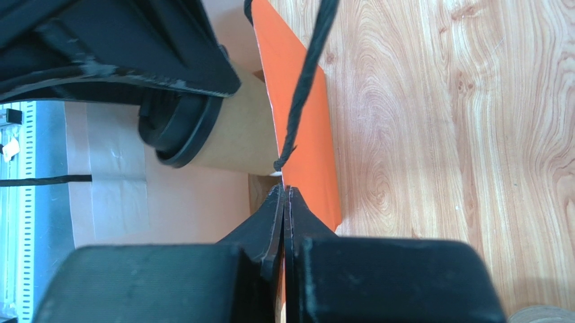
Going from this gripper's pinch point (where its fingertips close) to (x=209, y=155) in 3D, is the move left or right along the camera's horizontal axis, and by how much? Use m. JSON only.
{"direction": "left", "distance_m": 0.047}

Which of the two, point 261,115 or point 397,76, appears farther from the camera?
point 397,76

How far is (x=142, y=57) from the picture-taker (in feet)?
0.385

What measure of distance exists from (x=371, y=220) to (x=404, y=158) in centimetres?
9.0

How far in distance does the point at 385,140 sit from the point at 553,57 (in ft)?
0.648

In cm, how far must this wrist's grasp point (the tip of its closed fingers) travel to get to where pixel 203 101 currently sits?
7.1

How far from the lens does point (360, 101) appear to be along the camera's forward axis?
38.6 centimetres

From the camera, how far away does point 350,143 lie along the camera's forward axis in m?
0.388

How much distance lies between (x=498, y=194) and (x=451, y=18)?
0.220 m

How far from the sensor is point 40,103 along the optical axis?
0.603m

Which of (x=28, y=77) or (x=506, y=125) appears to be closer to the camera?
(x=28, y=77)

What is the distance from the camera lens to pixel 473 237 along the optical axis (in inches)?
13.13

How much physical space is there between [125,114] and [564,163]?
43.6 centimetres

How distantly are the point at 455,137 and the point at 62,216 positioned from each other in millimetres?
695

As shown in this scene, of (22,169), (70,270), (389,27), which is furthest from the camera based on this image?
(22,169)

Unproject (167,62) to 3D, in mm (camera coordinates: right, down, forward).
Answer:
(-52, -44, 129)

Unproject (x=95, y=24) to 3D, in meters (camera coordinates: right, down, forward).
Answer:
(-0.067, -0.049, 0.102)

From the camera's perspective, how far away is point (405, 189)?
1.185 ft

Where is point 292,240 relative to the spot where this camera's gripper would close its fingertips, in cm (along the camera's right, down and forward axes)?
(0.3, 0.5, -6.9)

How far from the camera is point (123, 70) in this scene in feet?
0.357

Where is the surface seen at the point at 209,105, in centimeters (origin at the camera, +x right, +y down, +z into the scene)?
(-4.3, -3.1, 16.6)

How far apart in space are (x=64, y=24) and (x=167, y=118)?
81 millimetres

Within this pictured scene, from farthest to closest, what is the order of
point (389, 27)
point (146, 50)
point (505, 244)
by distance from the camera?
point (389, 27)
point (505, 244)
point (146, 50)

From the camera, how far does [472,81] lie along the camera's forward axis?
34.4 centimetres

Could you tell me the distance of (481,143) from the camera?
0.337 m

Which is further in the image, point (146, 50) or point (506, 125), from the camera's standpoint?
point (506, 125)

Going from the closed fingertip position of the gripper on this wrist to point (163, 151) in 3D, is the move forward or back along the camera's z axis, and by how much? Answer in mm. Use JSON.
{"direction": "forward", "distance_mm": 38}
